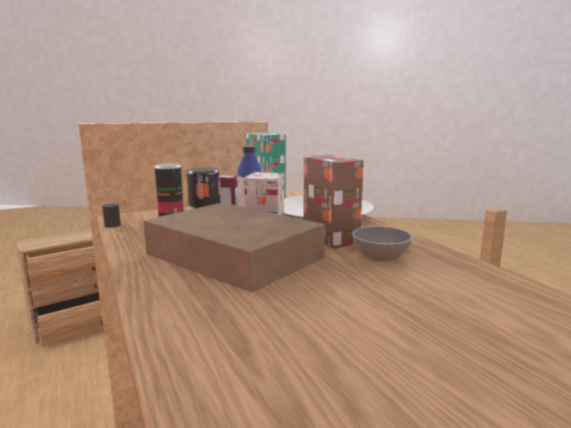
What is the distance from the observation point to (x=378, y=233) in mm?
783

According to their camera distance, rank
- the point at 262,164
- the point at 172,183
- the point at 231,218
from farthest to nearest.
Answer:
the point at 262,164 > the point at 172,183 > the point at 231,218

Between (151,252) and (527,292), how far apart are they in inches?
23.76

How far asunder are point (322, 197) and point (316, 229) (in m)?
0.105

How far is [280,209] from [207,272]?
25.9 cm

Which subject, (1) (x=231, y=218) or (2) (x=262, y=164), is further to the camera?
(2) (x=262, y=164)

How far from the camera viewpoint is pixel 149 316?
0.549m

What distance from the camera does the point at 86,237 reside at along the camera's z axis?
2192mm

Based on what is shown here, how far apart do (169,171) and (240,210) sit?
7.06 inches

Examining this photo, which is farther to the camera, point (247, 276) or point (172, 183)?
point (172, 183)

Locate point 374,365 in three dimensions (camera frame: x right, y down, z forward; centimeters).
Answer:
(9.2, 15.6, 43.7)

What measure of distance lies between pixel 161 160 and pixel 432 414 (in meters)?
1.211

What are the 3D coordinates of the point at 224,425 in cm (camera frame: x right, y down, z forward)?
(-5.1, 17.6, 36.2)

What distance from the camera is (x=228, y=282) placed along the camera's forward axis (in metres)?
0.638

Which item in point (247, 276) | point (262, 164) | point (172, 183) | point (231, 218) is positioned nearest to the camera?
point (247, 276)

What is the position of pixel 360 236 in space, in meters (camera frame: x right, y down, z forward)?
(0.137, 0.041, 0.771)

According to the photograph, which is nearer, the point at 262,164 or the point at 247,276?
the point at 247,276

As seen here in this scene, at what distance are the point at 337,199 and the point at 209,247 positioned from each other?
0.815 ft

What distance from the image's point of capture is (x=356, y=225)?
80.4cm

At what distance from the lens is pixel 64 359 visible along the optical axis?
198.1 centimetres

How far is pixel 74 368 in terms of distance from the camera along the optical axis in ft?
6.288

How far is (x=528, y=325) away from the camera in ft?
1.666

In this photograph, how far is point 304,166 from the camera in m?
0.830
